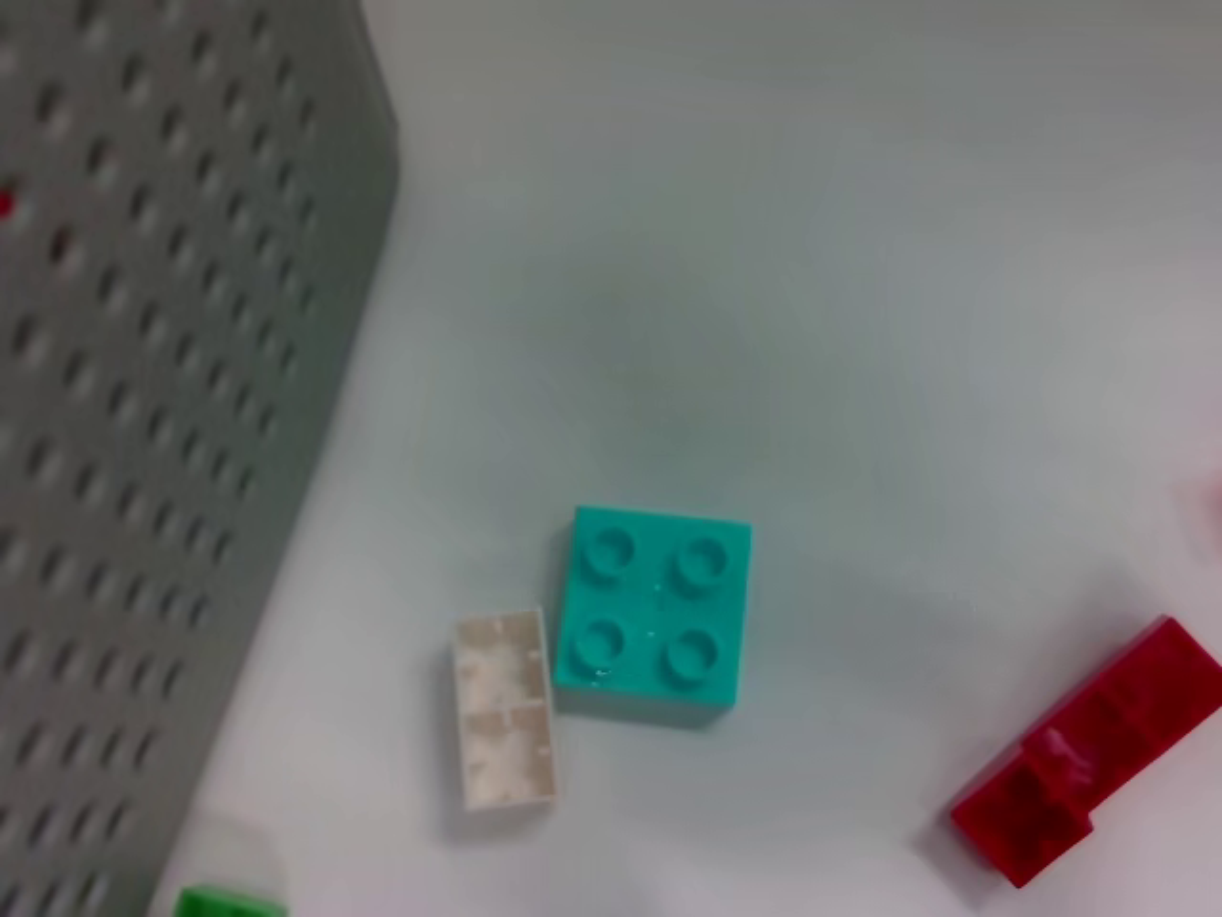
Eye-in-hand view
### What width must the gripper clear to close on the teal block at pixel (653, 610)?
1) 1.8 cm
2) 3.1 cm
2

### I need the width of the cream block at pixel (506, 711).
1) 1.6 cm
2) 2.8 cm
1

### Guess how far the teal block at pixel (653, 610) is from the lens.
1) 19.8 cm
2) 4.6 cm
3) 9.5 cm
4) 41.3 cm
1

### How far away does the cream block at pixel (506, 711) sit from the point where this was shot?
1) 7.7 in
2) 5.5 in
1

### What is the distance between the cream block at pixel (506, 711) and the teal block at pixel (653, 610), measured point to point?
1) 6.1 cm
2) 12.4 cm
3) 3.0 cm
3

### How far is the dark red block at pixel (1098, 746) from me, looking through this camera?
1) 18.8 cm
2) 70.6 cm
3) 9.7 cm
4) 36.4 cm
1

